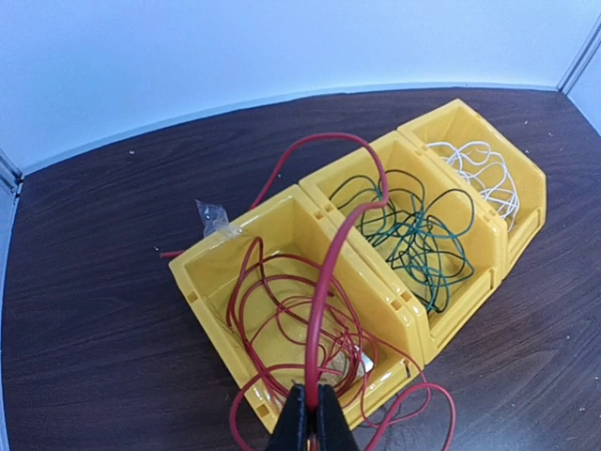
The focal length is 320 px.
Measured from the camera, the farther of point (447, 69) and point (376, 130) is point (447, 69).
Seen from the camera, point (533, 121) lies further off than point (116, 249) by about 0.15 m.
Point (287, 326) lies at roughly 0.27 m from the camera.
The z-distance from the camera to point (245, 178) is 0.35 m.
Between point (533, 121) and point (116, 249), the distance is 0.68 m.
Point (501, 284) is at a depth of 0.30 m.
